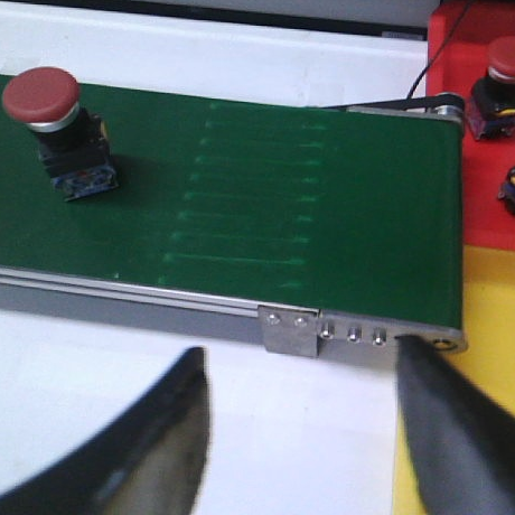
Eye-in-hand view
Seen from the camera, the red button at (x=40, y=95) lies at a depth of 28.8 cm.
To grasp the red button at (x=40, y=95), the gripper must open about 3.8 cm.
